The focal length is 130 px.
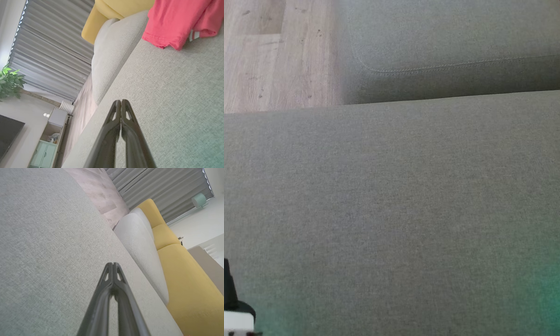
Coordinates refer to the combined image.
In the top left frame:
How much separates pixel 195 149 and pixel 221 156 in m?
0.022

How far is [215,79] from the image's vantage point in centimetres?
12.8

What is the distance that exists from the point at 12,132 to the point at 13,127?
0.132m

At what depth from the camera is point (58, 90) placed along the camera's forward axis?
406.8cm

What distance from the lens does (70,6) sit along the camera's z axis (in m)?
3.238

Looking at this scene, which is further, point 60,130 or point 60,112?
point 60,112

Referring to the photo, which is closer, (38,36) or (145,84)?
(145,84)

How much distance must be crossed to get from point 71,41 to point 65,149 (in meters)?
2.641

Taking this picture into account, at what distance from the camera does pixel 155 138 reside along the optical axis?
159 millimetres

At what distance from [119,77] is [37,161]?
7.478ft

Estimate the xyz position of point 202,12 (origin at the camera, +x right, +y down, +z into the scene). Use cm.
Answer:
(11.2, -8.8, 15.4)

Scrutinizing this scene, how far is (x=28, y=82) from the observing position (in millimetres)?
3856

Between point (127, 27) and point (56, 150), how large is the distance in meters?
2.360

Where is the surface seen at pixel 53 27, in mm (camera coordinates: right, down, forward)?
(-1461, -1407, 3365)

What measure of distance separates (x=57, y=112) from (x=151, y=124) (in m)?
3.198

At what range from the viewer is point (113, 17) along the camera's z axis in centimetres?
185.5

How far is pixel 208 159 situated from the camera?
0.103 metres

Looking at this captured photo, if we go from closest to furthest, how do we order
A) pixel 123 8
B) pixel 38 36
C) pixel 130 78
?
pixel 130 78 < pixel 123 8 < pixel 38 36

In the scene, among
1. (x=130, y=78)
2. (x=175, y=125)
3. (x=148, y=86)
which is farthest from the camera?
(x=130, y=78)

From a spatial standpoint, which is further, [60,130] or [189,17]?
[60,130]

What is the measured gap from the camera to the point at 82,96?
10.554 ft

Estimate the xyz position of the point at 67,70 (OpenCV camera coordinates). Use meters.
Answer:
(-1.275, -0.385, 3.853)

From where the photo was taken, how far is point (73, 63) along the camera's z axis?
3.795 metres
